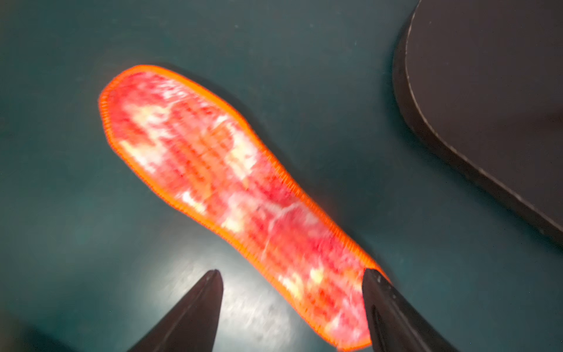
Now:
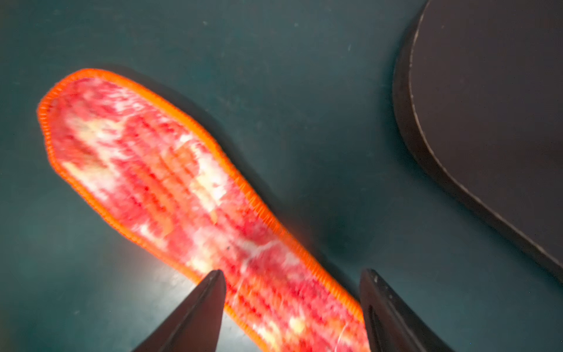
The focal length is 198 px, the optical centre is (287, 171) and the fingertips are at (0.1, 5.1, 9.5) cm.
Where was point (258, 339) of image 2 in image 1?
[283, 290]
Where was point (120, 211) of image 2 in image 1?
[165, 181]
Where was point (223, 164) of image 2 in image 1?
[253, 139]
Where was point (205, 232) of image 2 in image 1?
[237, 197]
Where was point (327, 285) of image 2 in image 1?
[341, 240]
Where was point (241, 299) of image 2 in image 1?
[268, 254]
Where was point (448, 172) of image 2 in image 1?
[439, 136]
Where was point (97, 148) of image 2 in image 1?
[148, 129]
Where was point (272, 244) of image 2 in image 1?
[294, 206]
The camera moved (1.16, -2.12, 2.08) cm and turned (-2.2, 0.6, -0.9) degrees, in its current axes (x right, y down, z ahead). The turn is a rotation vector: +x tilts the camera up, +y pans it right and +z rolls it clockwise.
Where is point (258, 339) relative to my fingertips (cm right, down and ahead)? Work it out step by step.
In image 1: (283, 290)
Lens distortion: small
Without the rotation = (283, 290) rotated by (2.2, -0.6, 0.9) degrees = (279, 280)
Parallax in y = 280 - 339 = -59 px
Pixels from centre = 280 - 171 = 109 px
Depth = (focal length · move down - pixels from centre · move ahead) / parallax = (198 · (-2.12) - 109 · 2.08) / (-59) = (-419.76 - 226.72) / (-59) = -646.48 / (-59) = 11.0 cm
Right of the camera ≈ -1.6 cm
Down from the camera ≈ 8.7 cm
From the fingertips = (right, down, depth) - fingertips = (-1.6, 8.7, 11.0) - (0.1, 5.1, 9.5) = (-1.7, 3.6, 1.5) cm
Between the fingers? no
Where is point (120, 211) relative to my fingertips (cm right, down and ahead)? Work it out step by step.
In image 1: (165, 181)
Lens distortion: small
Without the rotation = (165, 181) rotated by (2.2, -0.6, 0.9) degrees = (162, 171)
Parallax in x = 162 - 120 = 42 px
Pixels from centre = 162 - 287 = -125 px
Depth = (focal length · move right - pixels from centre · move ahead) / parallax = (198 · 1.16 - (-125) · 2.08) / 42 = (229.68 - (-260)) / 42 = 489.68 / 42 = 11.7 cm
Right of the camera ≈ -9.9 cm
Down from the camera ≈ 2.2 cm
From the fingertips = (right, down, depth) - fingertips = (-9.9, 2.2, 11.7) - (0.1, 5.1, 9.5) = (-10.0, -2.9, 2.2) cm
Between the fingers? no
